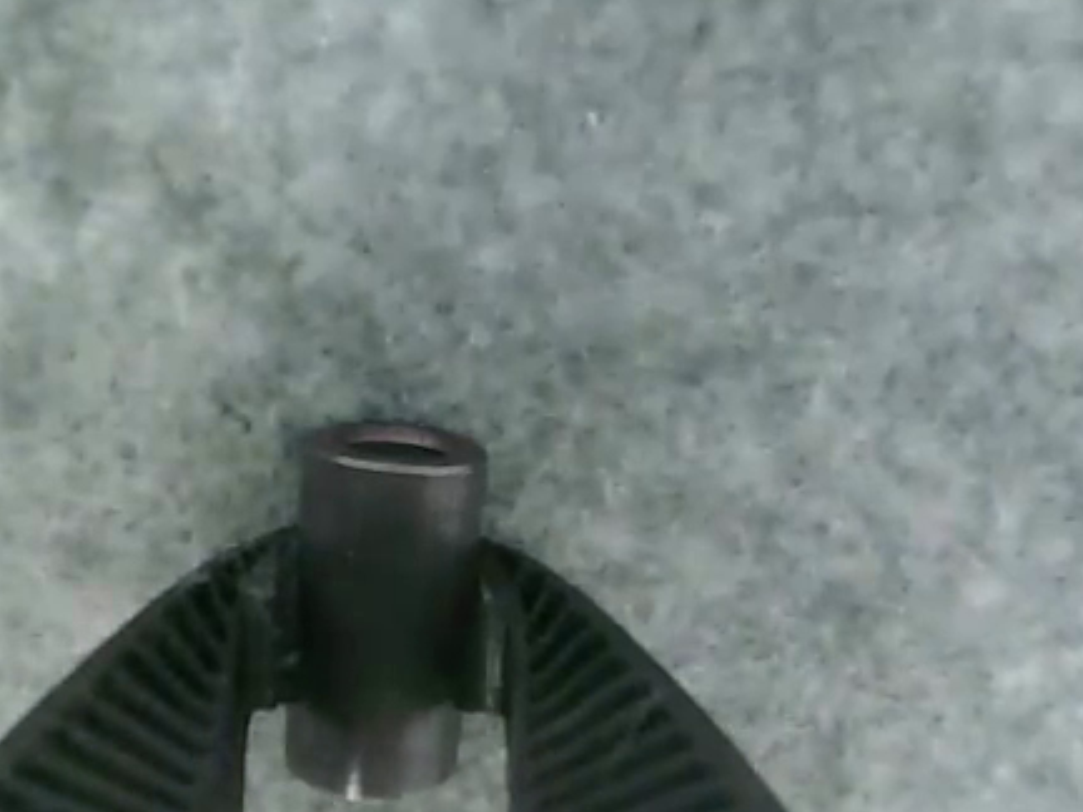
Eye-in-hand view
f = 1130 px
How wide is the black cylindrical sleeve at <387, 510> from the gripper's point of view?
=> Approximately 1.8 cm.
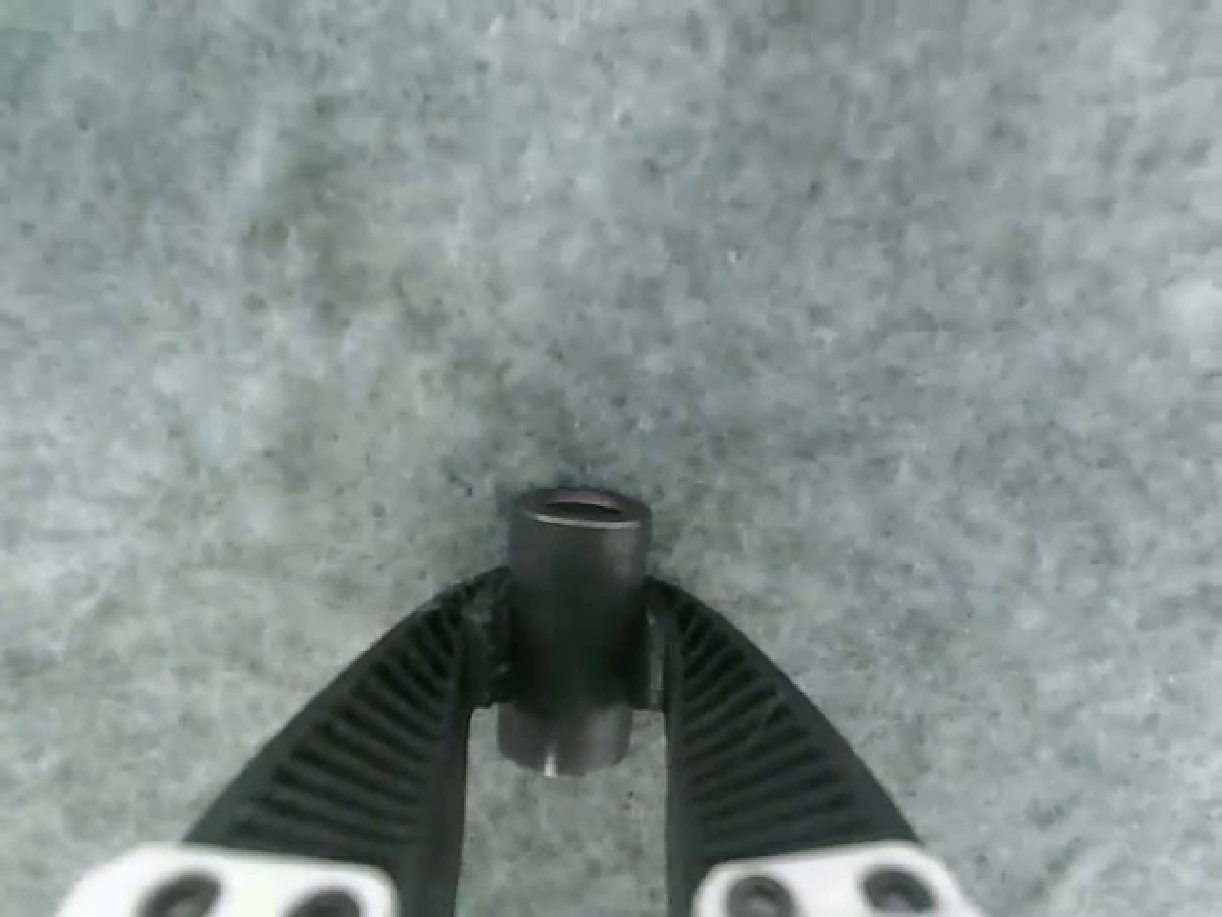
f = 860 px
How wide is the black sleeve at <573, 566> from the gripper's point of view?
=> Approximately 1.8 cm.
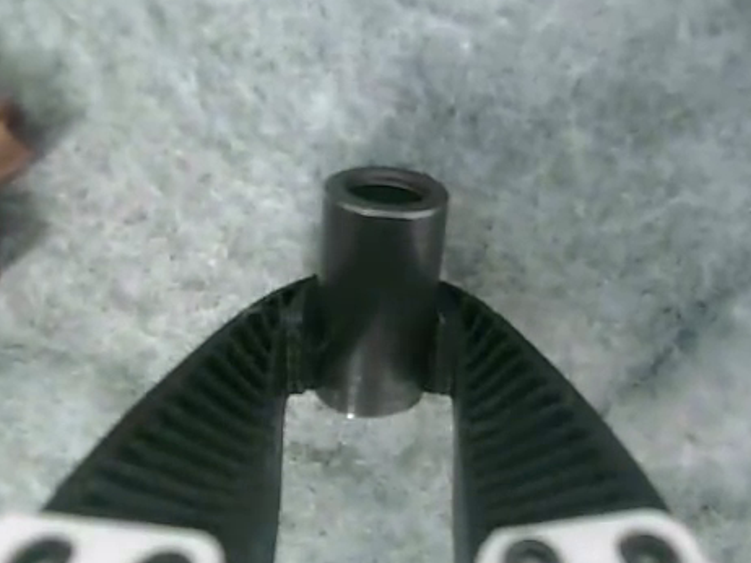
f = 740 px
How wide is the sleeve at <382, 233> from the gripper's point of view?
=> Approximately 1.7 cm.
